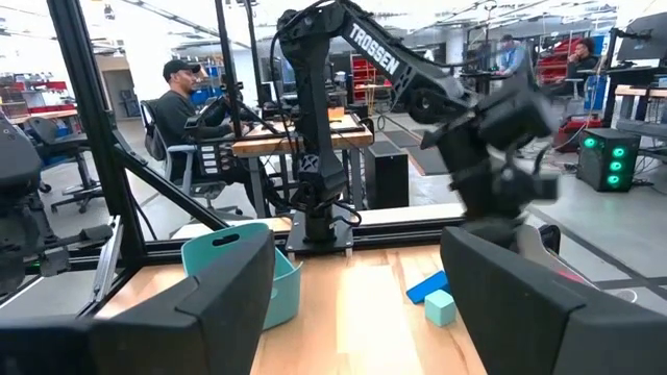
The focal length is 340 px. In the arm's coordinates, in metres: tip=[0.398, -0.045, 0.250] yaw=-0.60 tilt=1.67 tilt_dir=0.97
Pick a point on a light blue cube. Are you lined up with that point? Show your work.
Light blue cube: at (441, 307)
Going straight down, the gripper lands: below the picture
Error right in the picture ≈ 0.108 m
Error up in the picture ≈ 0.267 m
Picture right, in the arm's axes = (cos(yaw), sin(yaw)) = (cos(-0.60), sin(-0.60)) = (0.825, -0.565)
Picture up, in the arm's axes = (-sin(yaw), cos(yaw)) = (0.565, 0.825)
Move = error right × picture right + error up × picture up = 0.108 × (0.825, -0.565) + 0.267 × (0.565, 0.825) = (0.240, 0.159) m
New position = tip + move = (0.398, -0.045) + (0.240, 0.159) = (0.638, 0.114) m
Distance to move = √(0.240² + 0.159²) = 0.288 m
Lined up (within 0.02 m)? 0.288 ≥ 0.02, so no
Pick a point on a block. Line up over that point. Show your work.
Block: at (436, 282)
Going straight down, the gripper lands: below the picture
Error right in the picture ≈ 0.123 m
Error up in the picture ≈ 0.337 m
Picture right, in the arm's axes = (cos(yaw), sin(yaw)) = (cos(-0.60), sin(-0.60)) = (0.825, -0.565)
Picture up, in the arm's axes = (-sin(yaw), cos(yaw)) = (0.565, 0.825)
Move = error right × picture right + error up × picture up = 0.123 × (0.825, -0.565) + 0.337 × (0.565, 0.825) = (0.292, 0.209) m
New position = tip + move = (0.398, -0.045) + (0.292, 0.209) = (0.690, 0.164) m
Distance to move = √(0.292² + 0.209²) = 0.359 m
Lined up to begin with (within 0.02 m)? 0.359 ≥ 0.02, so no
